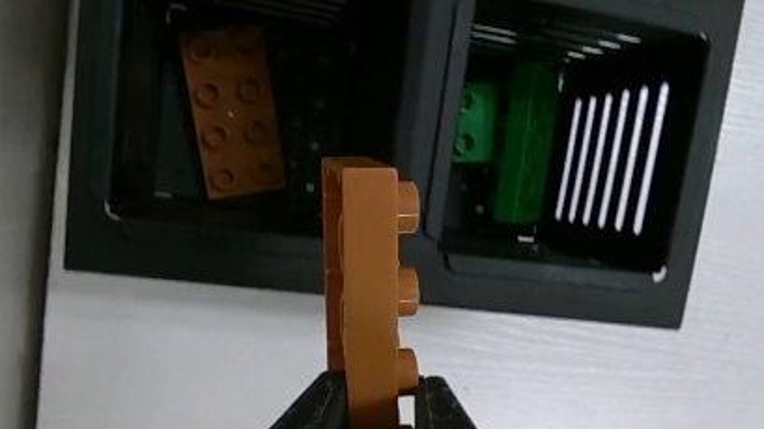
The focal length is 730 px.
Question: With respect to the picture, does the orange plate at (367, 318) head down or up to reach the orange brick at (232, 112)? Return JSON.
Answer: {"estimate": "up"}

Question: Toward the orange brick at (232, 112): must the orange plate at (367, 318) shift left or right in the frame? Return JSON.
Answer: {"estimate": "left"}

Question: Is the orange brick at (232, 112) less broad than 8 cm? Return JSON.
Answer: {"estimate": true}

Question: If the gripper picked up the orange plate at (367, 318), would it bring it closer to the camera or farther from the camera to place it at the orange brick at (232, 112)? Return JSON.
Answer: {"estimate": "farther"}

